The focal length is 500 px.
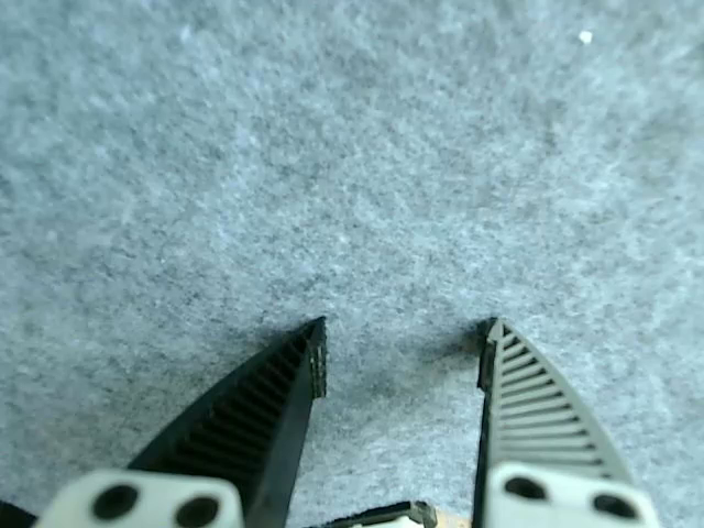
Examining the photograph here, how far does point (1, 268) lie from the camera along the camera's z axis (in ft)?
0.435

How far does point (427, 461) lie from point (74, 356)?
4.72 inches

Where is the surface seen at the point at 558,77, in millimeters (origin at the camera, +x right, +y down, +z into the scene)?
(43, -39, 105)

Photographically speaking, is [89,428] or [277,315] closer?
[277,315]

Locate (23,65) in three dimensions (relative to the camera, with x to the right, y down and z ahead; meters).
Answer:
(-0.070, -0.042, 0.106)

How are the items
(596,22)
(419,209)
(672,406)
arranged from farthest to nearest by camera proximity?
(672,406)
(419,209)
(596,22)

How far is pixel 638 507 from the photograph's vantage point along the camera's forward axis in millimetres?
74

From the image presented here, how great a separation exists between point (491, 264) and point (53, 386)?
138 millimetres

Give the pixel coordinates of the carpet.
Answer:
[330,165]

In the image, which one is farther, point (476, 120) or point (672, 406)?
point (672, 406)

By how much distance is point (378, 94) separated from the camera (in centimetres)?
10.8

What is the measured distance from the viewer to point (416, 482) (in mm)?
180

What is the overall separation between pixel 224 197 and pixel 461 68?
6.2 cm

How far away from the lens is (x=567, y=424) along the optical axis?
0.314ft

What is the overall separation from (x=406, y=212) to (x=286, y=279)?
37mm

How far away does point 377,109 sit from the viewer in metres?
0.109

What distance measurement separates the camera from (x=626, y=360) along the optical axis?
15.1 cm

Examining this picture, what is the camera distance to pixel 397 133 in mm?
112
